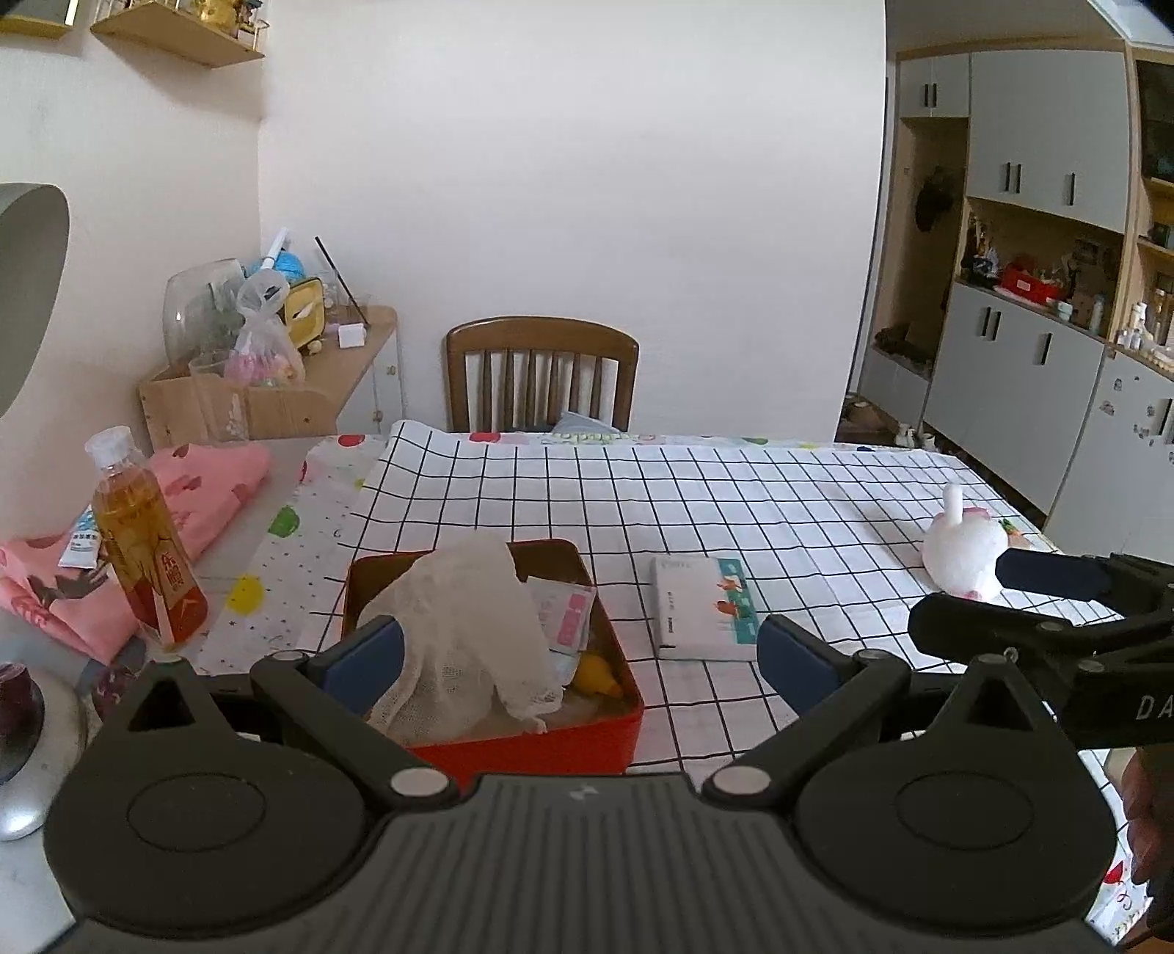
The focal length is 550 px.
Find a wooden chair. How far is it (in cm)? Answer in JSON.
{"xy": [544, 375], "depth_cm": 133.1}
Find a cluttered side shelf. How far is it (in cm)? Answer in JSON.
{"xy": [345, 353], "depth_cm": 99.5}
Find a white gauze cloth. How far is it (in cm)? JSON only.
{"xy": [463, 632], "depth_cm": 30.3}
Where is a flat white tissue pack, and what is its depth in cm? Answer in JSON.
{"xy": [701, 617], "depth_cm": 42.7}
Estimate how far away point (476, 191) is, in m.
1.130
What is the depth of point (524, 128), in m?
1.066
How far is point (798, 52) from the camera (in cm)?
100.5
